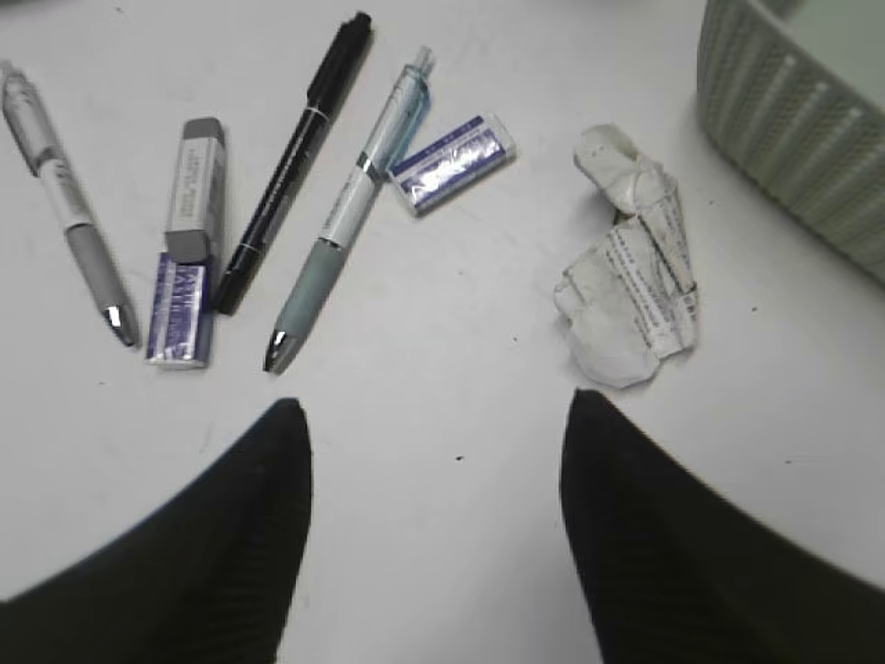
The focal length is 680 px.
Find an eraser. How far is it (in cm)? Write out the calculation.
Position in the image: (474, 148)
Edge pixels: (400, 194), (506, 130)
Size in the image = √((506 − 400)² + (194 − 130)²) = 124 px
Physical size ≈ 4.9 cm
Distance from the camera = focal length × physical size ÷ size in the image = 680 × 4.9 ÷ 124 = 26.9 cm
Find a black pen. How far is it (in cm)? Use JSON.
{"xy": [342, 58], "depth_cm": 27.9}
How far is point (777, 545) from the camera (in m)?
0.076
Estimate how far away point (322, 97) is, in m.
0.275
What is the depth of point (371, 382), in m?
0.253
